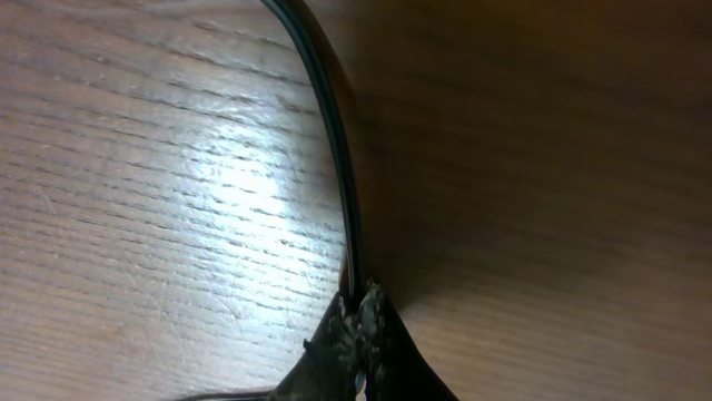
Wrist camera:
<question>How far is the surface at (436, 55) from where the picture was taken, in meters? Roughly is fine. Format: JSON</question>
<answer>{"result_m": 0.07}</answer>
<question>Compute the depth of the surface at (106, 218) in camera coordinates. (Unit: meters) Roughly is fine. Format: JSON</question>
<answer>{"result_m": 0.09}</answer>
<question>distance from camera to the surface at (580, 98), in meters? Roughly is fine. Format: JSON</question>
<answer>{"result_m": 0.07}</answer>
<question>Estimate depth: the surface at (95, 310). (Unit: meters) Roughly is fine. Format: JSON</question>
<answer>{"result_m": 0.11}</answer>
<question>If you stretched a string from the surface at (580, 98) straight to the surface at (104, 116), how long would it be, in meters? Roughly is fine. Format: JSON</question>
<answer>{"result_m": 0.10}</answer>
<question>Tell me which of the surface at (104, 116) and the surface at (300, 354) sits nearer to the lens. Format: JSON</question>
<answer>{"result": "surface at (104, 116)"}</answer>
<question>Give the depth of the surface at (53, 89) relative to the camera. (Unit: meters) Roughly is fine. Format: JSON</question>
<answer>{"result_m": 0.07}</answer>
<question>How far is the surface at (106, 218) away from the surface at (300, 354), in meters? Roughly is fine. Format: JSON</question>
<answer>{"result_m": 0.07}</answer>
